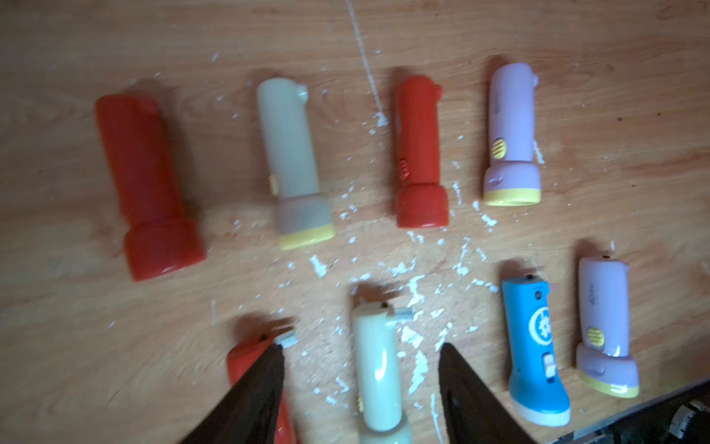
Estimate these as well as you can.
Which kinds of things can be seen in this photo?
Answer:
Flashlights, a wood-grain surface, gripper fingers
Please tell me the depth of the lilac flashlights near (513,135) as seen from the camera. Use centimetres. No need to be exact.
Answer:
The camera is 23 cm from the lilac flashlights near (513,135).
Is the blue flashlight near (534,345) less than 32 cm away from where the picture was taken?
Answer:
Yep.
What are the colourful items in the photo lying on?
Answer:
A brown wood-grain surface
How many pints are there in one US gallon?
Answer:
8 pints
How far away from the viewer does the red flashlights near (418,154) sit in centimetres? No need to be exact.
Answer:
The red flashlights near (418,154) sits about 21 cm away.
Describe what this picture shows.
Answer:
Several red, pale grey, lilac and blue flashlights are spread over a brown wood-grain surface, with two dark gripper fingers at the bottom edge.
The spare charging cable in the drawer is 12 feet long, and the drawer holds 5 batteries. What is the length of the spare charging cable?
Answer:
12 feet
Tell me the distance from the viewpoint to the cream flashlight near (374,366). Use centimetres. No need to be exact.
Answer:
Close to 20 cm.
